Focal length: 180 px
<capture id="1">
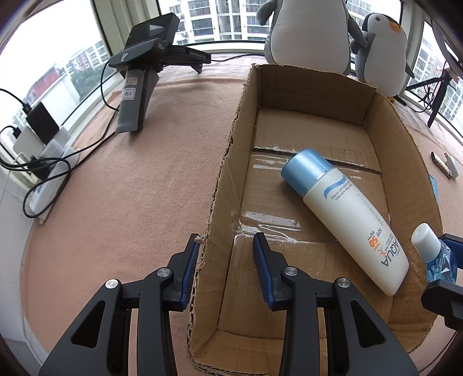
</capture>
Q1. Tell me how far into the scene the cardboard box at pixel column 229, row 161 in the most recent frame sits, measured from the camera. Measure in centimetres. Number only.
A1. 10.3

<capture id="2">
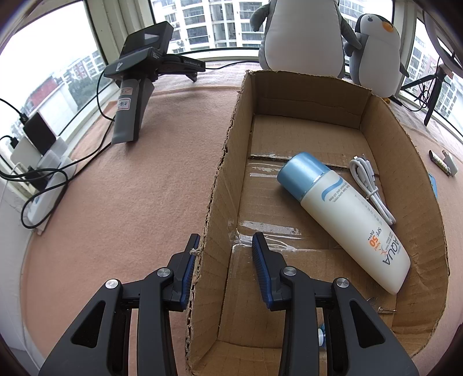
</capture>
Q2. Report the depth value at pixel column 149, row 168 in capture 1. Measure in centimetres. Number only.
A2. 18.1

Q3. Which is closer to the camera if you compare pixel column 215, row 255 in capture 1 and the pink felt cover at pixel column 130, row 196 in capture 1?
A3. pixel column 215, row 255 in capture 1

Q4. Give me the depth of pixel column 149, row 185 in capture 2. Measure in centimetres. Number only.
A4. 17.4

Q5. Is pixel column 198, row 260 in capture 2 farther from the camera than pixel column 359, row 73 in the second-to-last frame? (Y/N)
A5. N

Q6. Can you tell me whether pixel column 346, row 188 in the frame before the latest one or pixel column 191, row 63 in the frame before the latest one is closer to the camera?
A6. pixel column 346, row 188 in the frame before the latest one

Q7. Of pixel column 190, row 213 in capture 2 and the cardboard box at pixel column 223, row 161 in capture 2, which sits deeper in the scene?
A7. pixel column 190, row 213 in capture 2

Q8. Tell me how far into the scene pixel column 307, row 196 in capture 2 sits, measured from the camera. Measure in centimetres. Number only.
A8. 12.0

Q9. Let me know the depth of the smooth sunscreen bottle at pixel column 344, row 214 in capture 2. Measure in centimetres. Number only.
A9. 10.4

